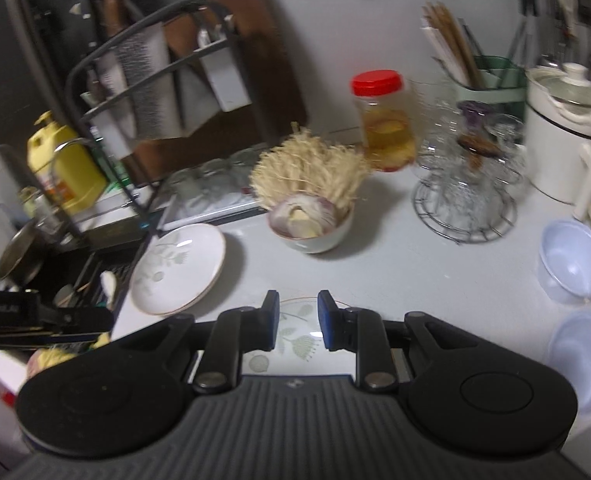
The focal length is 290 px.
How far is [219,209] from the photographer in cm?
51.4

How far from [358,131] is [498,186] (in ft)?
1.097

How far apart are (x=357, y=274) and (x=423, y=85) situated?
327mm

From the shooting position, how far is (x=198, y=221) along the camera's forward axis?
525 millimetres

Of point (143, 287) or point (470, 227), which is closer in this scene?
point (470, 227)

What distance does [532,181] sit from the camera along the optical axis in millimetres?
359

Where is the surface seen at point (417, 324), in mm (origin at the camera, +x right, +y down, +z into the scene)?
(38, 27, 80)

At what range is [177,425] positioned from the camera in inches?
1.64

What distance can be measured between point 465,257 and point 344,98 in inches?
14.42

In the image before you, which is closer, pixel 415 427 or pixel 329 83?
pixel 415 427

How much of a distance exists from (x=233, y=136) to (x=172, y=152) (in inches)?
5.42

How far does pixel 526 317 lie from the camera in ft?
0.801

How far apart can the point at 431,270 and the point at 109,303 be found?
64.3 cm

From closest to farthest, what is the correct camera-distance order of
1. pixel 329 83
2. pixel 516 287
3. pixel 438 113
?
pixel 516 287
pixel 438 113
pixel 329 83

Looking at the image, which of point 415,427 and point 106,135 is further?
point 106,135

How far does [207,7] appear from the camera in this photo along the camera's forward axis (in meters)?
0.294

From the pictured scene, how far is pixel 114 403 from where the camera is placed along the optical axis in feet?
0.137

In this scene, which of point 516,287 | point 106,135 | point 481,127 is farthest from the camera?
point 106,135

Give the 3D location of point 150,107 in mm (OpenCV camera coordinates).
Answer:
(-224, -201, 366)

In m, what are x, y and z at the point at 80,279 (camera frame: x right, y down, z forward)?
(-0.555, 0.109, 0.581)

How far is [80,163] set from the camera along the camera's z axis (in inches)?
26.12

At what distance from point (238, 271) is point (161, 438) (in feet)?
1.301

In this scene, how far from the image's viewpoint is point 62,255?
712mm
